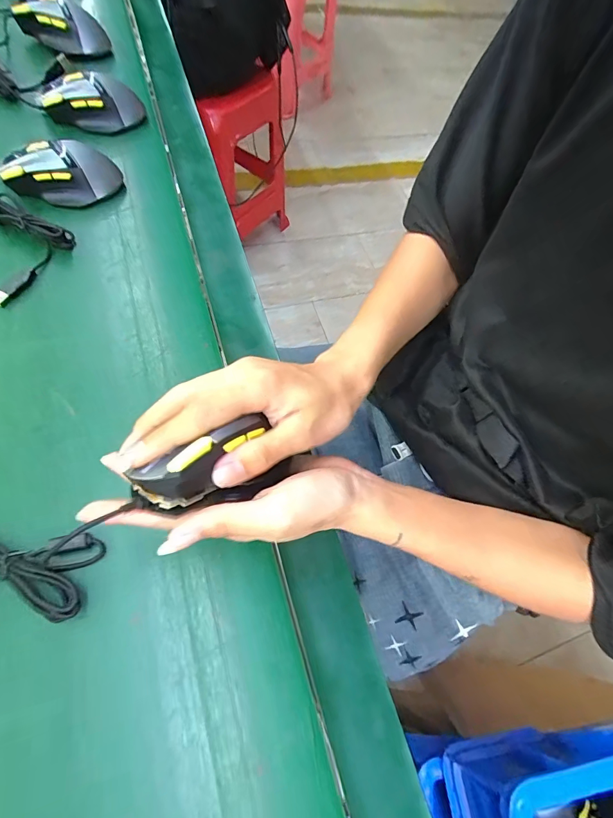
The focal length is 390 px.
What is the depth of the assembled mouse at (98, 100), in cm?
48.5
